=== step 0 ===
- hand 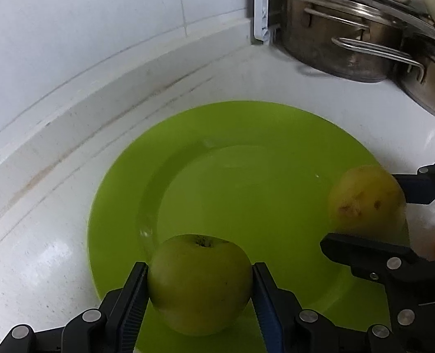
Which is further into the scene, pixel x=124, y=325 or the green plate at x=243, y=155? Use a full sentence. Of pixel x=124, y=325 and the green plate at x=243, y=155, the more distant from the viewpoint is the green plate at x=243, y=155.
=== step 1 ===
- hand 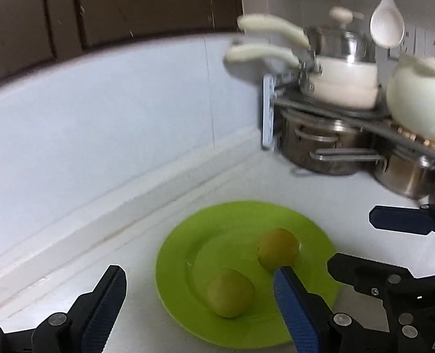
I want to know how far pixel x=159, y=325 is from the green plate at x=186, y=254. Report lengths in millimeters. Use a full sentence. The distance of pixel x=159, y=325 from the green plate at x=186, y=254 is about 97 millimetres.
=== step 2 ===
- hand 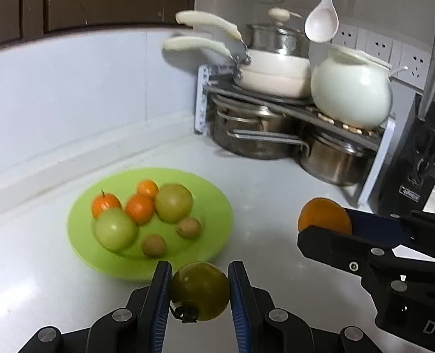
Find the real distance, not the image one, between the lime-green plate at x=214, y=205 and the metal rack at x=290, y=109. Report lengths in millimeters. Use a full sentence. A straight line from the lime-green plate at x=214, y=205 to the metal rack at x=290, y=109 would be 218 millimetres long.
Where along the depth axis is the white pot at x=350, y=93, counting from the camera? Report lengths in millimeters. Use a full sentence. From where the picture was taken, the white pot at x=350, y=93 is about 343 millimetres away.
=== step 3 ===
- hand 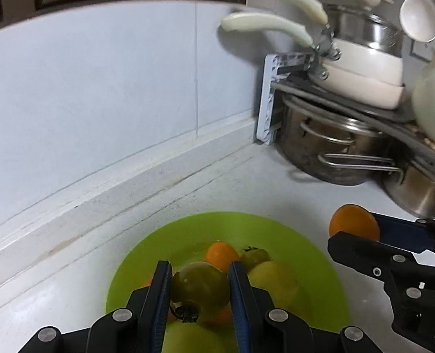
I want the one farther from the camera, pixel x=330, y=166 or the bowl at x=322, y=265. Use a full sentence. Of pixel x=330, y=166 and the bowl at x=322, y=265, the more distant from the viewpoint is pixel x=330, y=166.
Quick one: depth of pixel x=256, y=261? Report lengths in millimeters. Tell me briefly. The camera is separated from pixel x=256, y=261 by 221 millimetres.
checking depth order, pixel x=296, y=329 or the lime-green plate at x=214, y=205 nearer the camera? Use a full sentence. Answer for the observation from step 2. The nearer to the camera, of pixel x=296, y=329 and the lime-green plate at x=214, y=205, is pixel x=296, y=329.
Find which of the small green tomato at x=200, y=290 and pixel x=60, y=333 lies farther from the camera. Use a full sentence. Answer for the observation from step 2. Between the small green tomato at x=200, y=290 and pixel x=60, y=333, the more distant from the lens is the small green tomato at x=200, y=290.
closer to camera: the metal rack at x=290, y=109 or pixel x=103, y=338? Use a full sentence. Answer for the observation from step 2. Comparing how far the metal rack at x=290, y=109 and pixel x=103, y=338 are from the camera, the nearer is pixel x=103, y=338.
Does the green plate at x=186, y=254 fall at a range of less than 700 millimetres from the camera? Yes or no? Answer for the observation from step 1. Yes.
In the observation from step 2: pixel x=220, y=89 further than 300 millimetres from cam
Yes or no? Yes.
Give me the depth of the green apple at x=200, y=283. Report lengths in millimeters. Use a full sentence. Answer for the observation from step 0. The green apple at x=200, y=283 lies at roughly 88 millimetres from the camera.
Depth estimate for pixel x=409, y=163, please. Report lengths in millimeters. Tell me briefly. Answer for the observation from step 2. In camera coordinates, pixel x=409, y=163 has a depth of 333 millimetres.
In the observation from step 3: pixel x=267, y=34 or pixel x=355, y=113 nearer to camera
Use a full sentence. Comparing pixel x=267, y=34 with pixel x=355, y=113, the nearer to the camera is pixel x=355, y=113.
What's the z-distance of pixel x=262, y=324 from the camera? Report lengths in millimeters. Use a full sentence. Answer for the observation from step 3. Relative to the camera, pixel x=262, y=324 sits at a depth of 72 millimetres.
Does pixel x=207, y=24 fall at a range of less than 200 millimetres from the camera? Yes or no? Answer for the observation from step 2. No.
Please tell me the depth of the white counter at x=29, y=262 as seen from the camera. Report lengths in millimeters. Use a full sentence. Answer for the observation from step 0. The z-distance from the camera to the white counter at x=29, y=262 is 148 millimetres.
